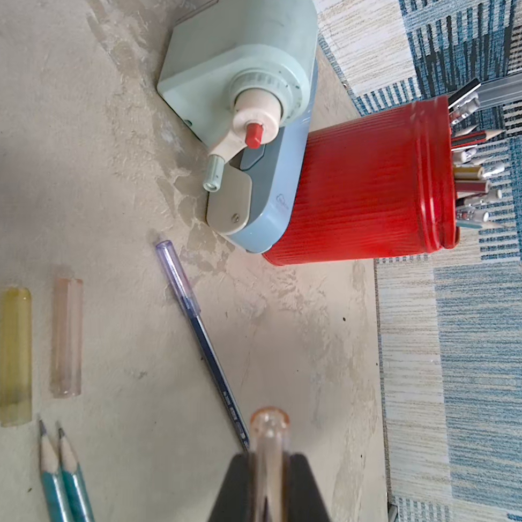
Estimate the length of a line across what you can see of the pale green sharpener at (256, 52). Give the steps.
Physical size ≈ 9.7 cm
Edge pixels: (182, 119), (312, 3)
Size in pixels = √((312 − 182)² + (119 − 3)²) = 174 px
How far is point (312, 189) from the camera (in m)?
0.262
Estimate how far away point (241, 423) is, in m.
0.254
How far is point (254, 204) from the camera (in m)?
0.230
